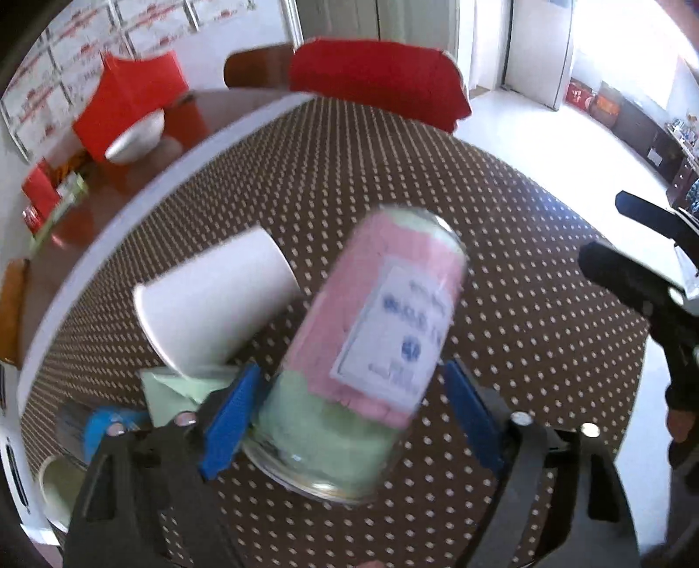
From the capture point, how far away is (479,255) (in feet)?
0.64

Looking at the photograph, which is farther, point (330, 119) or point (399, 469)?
point (330, 119)

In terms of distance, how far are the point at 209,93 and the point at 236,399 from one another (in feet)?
2.89

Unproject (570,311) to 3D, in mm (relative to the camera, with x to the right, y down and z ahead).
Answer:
(174, 15, 161)

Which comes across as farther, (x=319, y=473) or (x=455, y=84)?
(x=455, y=84)

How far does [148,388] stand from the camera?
0.10 m

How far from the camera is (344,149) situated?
10.69 inches

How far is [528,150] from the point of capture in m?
1.42

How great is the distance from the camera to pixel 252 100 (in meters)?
0.42

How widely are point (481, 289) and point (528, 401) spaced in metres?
0.09

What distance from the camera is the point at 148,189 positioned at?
306mm

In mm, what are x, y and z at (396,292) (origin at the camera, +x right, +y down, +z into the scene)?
(17, 0, 100)

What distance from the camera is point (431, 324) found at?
0.338ft

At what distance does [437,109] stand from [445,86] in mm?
48

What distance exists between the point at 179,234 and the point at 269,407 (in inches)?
9.31

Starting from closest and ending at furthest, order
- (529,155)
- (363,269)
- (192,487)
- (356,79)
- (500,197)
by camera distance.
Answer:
1. (192,487)
2. (363,269)
3. (500,197)
4. (356,79)
5. (529,155)

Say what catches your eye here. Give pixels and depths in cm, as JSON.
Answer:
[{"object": "white cup", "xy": [214, 302], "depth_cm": 12.7}, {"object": "pink-and-green cup", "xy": [371, 363], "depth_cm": 9.3}]

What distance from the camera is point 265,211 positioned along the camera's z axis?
0.23 m
